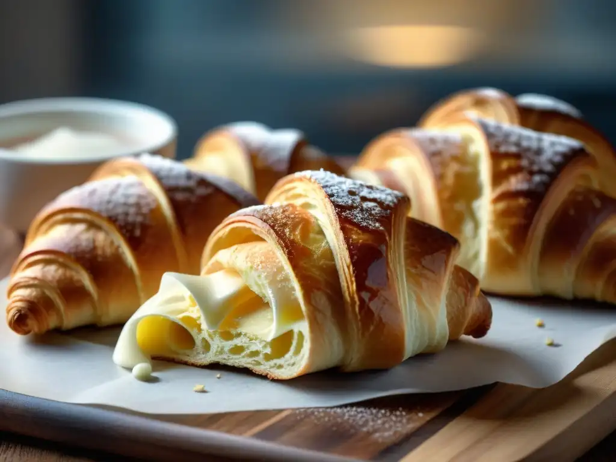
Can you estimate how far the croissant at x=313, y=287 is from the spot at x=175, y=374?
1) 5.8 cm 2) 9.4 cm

1

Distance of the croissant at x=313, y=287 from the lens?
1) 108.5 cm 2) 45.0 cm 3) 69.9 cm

2

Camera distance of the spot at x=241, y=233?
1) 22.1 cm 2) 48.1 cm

2

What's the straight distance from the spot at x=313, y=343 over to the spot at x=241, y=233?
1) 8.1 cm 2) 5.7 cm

2

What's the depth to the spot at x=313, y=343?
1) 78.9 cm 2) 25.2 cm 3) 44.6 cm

3

